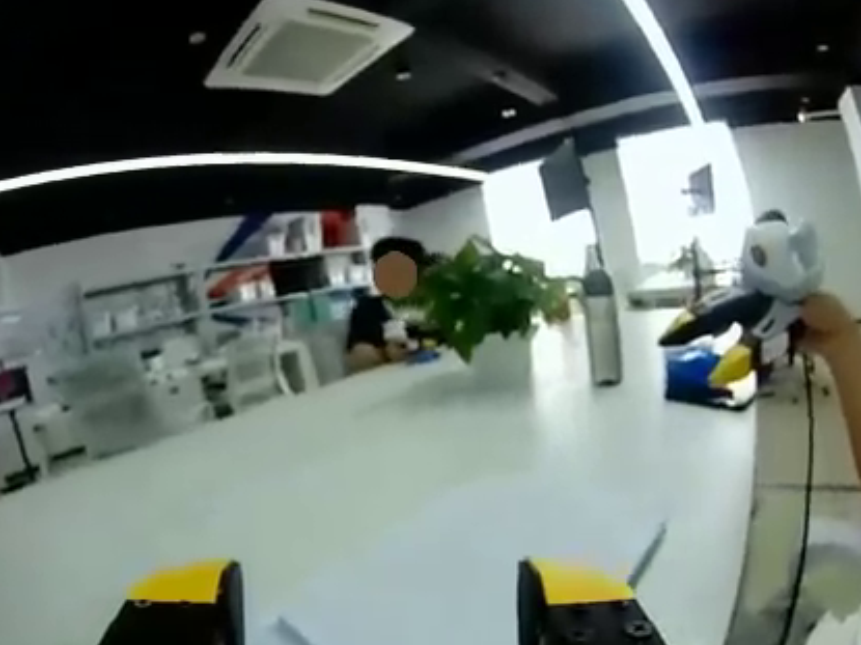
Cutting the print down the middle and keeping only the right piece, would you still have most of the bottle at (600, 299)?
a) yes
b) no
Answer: a) yes
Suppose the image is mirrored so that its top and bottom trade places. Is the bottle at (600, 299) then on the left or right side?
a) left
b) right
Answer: b) right
